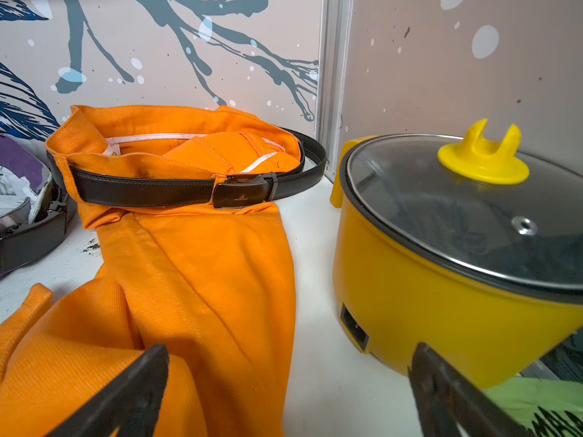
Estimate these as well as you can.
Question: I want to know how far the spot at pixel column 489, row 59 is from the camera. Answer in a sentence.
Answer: The depth of the spot at pixel column 489, row 59 is 21.1 cm.

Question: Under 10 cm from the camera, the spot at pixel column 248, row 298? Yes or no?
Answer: no

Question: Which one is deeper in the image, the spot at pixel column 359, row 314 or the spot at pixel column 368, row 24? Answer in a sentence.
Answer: Of the spot at pixel column 368, row 24 and the spot at pixel column 359, row 314, the camera is farther from the spot at pixel column 368, row 24.

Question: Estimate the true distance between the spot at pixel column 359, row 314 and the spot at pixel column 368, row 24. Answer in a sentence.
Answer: The Euclidean distance from the spot at pixel column 359, row 314 to the spot at pixel column 368, row 24 measures 37.4 cm.

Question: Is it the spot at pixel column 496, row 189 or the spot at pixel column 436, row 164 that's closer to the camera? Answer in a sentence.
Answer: The nearer to the camera, of the spot at pixel column 496, row 189 and the spot at pixel column 436, row 164, is the spot at pixel column 496, row 189.

